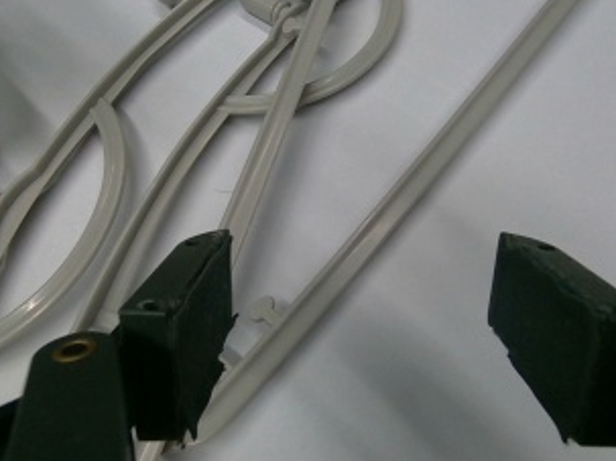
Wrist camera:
pixel [446, 41] depth: 0.208 m
distance from camera to pixel [614, 382]: 0.067 m
camera range to pixel [551, 378]: 0.078 m
lens-to-pixel [468, 108] distance: 0.189 m
farther object (pixel [332, 344] | pixel [234, 212]): pixel [234, 212]
camera depth of pixel [281, 447]: 0.144 m
straight-line distance pixel [281, 447] to pixel [234, 212]: 0.089 m
